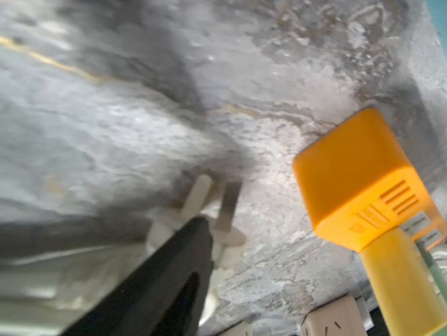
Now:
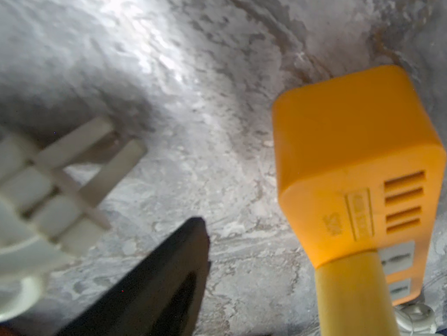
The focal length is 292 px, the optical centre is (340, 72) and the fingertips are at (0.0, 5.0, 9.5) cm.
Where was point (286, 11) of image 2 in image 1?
[295, 106]
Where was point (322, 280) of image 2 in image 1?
[365, 258]
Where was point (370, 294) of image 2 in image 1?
[399, 258]
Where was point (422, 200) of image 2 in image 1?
[412, 191]
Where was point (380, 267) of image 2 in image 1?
[404, 235]
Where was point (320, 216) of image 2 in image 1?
[346, 229]
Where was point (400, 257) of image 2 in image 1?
[418, 221]
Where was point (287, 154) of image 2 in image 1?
[310, 202]
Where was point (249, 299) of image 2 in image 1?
[323, 275]
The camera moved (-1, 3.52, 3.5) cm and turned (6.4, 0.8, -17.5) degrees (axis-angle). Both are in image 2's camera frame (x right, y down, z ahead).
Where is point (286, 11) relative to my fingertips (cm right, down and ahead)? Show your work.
In image 1: (295, 106)
Lens distortion: small
Corrected for the turn = (295, 106) rotated by (-6.4, -0.8, 17.5) degrees = (277, 123)
Shift in y = 123 - 11 = 112 px
Pixels from centre = 123 - 72 = 51 px
Depth = (focal length · move down - pixels from centre · move ahead) / shift = (292 · 3.52 - 51 · 3.5) / 112 = (1027.84 - 178.5) / 112 = 849.34 / 112 = 7.6 cm
Right of the camera = (x - centre x) · depth / focal length = (286 - 340) · 7.6 / 292 = -1.4 cm
Down from the camera = (y - centre y) · depth / focal length = (11 - 72) · 7.6 / 292 = -1.6 cm
Offset = (right, down, depth) - fingertips = (-1.4, -1.6, 7.6) - (0.0, 5.0, 9.5) = (-1.4, -6.6, -1.9) cm
Between the fingers? no
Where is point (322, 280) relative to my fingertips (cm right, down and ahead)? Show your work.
In image 1: (365, 258)
Lens distortion: small, but non-square pixels can throw off triangulation
Estimated depth ≈ 10.2 cm
Right of the camera ≈ -0.6 cm
Down from the camera ≈ 6.8 cm
Offset = (right, down, depth) - fingertips = (-0.6, 6.8, 10.2) - (0.0, 5.0, 9.5) = (-0.6, 1.8, 0.7) cm
Between the fingers? no
